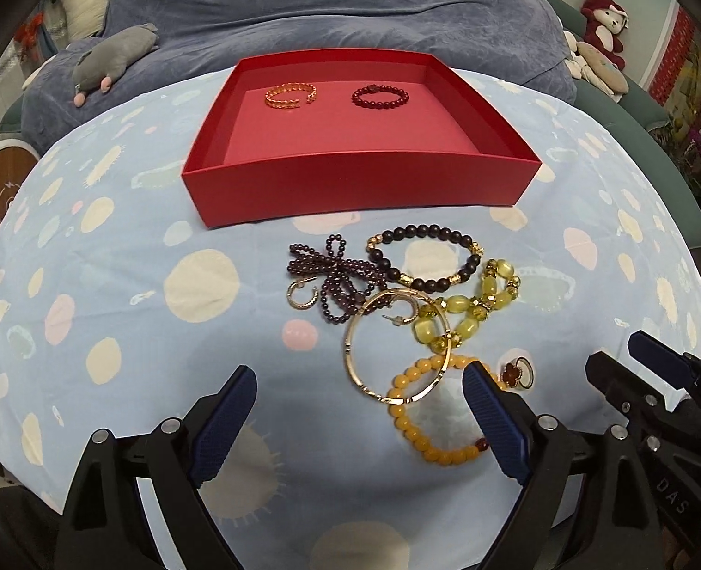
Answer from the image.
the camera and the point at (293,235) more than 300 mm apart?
no

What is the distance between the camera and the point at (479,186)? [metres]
I'd estimate 0.177 m.

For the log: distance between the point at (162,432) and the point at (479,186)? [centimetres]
They're about 21.8 cm apart.

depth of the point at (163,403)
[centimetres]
About 12.3 cm.

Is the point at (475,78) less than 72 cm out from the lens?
yes

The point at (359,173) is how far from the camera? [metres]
I'd say 0.157 m.

